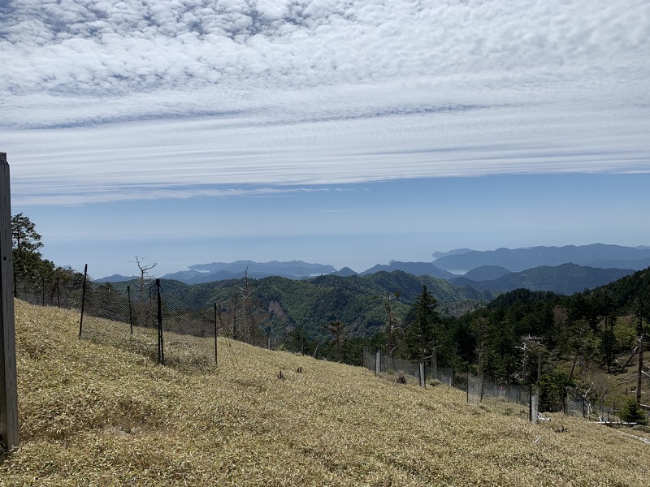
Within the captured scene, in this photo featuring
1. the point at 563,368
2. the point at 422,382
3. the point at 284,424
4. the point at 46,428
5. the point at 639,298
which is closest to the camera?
the point at 46,428

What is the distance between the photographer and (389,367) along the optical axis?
26.5m

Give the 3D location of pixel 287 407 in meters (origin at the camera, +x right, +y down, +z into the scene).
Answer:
(-0.93, 4.04, 10.47)

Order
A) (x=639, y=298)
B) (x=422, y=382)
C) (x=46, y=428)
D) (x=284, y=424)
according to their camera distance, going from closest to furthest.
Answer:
(x=46, y=428), (x=284, y=424), (x=422, y=382), (x=639, y=298)

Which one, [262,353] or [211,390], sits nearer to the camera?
[211,390]

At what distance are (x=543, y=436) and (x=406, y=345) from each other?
4218 cm

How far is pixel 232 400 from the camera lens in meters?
9.59

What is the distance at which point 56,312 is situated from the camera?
15.8m

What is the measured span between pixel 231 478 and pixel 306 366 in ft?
45.6

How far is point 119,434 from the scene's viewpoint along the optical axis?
6629mm

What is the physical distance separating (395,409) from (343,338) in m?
38.9

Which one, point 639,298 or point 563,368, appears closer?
point 563,368

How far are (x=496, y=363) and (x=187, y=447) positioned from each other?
5331 centimetres

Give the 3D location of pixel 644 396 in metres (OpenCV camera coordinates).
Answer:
(32.74, 15.69, 43.41)

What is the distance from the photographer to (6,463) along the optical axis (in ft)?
16.8

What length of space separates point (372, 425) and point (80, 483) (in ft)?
22.1

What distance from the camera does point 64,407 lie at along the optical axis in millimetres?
6918

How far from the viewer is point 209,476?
590 cm

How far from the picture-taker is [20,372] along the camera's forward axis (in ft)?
25.8

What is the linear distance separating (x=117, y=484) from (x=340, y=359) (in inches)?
1477

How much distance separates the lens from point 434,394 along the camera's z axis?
18.5m

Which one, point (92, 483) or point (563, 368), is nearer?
point (92, 483)

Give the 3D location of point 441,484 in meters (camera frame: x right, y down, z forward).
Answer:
(2.02, 4.18, 7.35)
